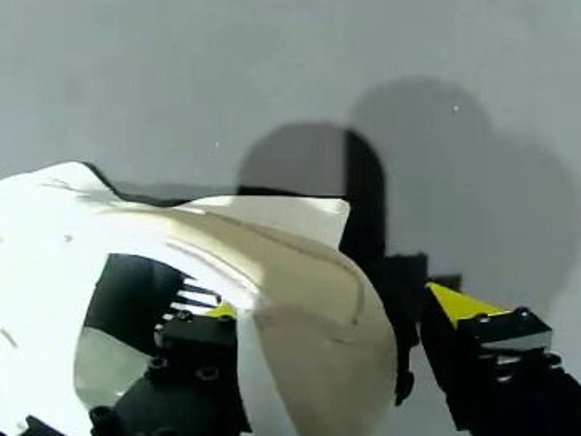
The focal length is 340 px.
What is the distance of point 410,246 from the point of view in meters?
0.154

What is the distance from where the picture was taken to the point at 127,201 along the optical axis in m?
0.178

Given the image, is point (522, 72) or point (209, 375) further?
point (522, 72)

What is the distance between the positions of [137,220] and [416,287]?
0.127 meters

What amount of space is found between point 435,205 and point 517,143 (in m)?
0.055

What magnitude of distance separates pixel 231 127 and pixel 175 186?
4.3 centimetres

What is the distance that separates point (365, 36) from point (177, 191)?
0.124 meters

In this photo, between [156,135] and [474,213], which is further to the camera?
[156,135]

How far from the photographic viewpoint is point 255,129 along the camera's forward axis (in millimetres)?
161

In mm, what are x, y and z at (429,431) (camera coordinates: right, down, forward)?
(74, 133, 163)

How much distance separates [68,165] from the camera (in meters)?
0.172

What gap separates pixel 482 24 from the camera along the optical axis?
135 millimetres

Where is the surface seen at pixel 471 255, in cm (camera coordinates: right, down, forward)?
(8.7, 2.1, 14.9)

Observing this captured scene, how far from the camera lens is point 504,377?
6.0 cm

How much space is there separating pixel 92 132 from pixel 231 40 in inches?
4.02

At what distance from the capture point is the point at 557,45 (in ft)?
0.418

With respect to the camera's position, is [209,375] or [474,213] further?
[474,213]

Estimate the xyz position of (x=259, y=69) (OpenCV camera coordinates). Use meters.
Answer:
(-0.018, -0.073, 0.158)

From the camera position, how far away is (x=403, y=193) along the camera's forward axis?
152 millimetres

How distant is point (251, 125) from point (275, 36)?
48 millimetres

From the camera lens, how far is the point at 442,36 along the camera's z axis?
0.460ft
